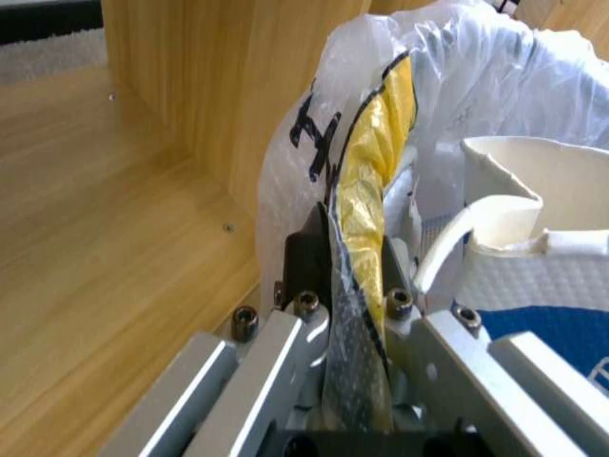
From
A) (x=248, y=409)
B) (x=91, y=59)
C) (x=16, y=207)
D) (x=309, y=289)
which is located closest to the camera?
(x=248, y=409)

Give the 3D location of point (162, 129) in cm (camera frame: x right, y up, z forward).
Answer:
(-21.1, 11.3, 46.1)

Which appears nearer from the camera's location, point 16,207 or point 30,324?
point 30,324

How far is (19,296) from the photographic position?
0.286m

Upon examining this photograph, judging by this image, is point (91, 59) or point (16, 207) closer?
point (16, 207)

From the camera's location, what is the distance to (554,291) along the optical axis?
120 millimetres

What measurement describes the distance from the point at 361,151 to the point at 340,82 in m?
0.037

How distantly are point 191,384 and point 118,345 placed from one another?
0.878 ft

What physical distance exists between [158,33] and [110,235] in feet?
0.675

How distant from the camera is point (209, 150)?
42.4 cm

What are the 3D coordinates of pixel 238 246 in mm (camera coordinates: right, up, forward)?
(-83, -15, 396)

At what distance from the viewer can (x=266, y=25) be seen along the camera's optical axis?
304 mm

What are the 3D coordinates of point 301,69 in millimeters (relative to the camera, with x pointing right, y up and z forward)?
(-2, 118, 302)

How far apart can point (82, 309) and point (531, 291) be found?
13.97 inches

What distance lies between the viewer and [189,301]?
1.102 feet

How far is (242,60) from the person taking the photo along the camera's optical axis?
0.337m

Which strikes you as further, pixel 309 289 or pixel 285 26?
pixel 285 26

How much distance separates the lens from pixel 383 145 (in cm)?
12.7

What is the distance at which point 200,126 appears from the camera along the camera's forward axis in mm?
417

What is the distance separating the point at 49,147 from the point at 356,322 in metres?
0.453

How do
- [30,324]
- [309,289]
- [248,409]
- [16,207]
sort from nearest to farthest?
[248,409] < [309,289] < [30,324] < [16,207]

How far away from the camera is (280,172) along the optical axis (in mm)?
164

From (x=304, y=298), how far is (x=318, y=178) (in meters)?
0.052
